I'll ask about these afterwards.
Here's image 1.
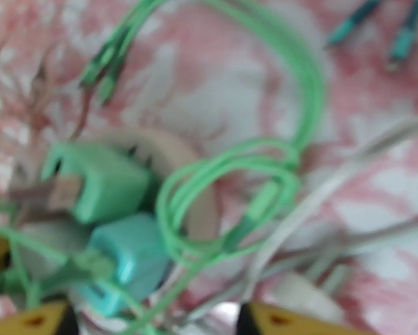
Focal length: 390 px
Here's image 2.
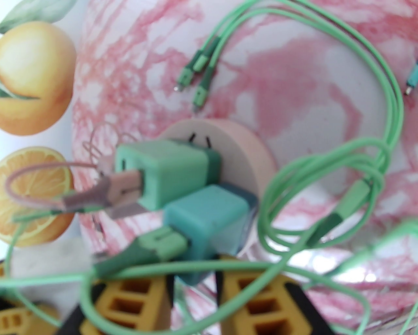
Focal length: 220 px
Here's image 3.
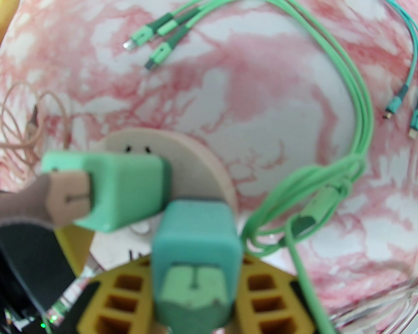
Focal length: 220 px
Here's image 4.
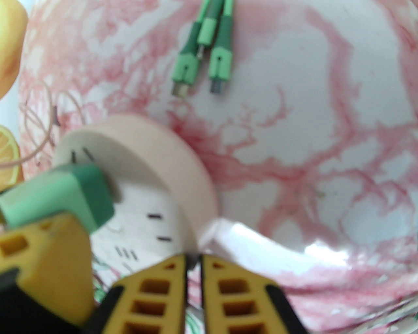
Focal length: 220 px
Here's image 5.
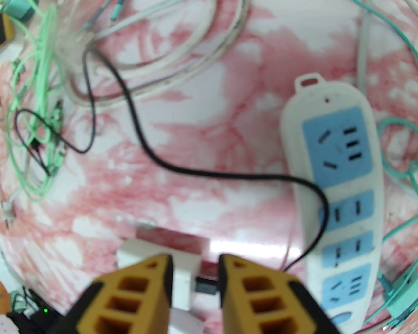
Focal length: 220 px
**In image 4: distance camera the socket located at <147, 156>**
Estimated at 8.1 cm.

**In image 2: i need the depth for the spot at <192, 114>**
17.4 cm from the camera.

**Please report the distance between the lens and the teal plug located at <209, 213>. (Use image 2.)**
Approximately 8.5 cm.

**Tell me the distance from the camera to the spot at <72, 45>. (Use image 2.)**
I'd estimate 40.8 cm.

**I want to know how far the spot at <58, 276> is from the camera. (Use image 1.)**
Maybe 14.8 cm.

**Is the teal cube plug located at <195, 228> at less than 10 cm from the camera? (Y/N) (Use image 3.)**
Y

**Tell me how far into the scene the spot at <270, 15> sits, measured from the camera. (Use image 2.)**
Maybe 11.5 cm.

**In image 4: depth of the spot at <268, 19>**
I'd estimate 7.6 cm.

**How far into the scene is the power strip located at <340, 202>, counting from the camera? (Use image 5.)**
Roughly 9.2 cm from the viewpoint.

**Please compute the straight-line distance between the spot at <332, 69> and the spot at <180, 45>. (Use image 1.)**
Looks like 9.3 cm.

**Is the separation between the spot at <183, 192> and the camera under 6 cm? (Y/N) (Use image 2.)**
N

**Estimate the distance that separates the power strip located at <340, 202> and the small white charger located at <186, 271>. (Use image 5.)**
Around 9.6 cm.

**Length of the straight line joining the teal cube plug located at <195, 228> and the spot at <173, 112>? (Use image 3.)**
The distance is about 8.6 cm.

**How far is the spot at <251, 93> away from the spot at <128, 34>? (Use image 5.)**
I'd say 10.6 cm.

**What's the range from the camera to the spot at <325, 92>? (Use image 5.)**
It's roughly 8.6 cm from the lens.

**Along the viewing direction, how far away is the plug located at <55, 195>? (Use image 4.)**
About 6.3 cm.

